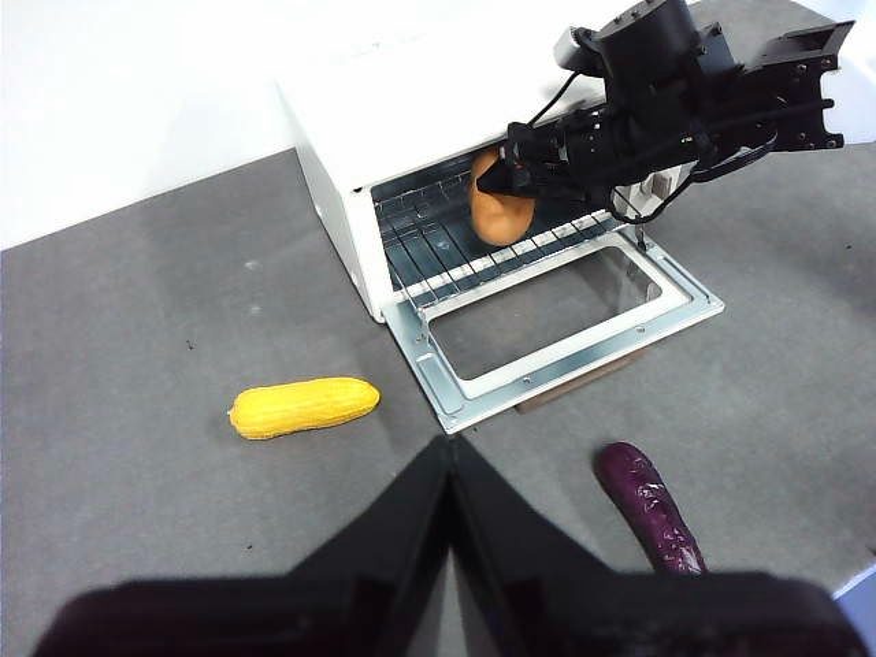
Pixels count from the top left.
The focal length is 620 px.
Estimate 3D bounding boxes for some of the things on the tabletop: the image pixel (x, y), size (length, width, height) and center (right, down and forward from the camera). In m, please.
yellow corn: [274, 411]; [0.131, 0.038, 0.043]; [-0.120, 0.077, 0.581] m

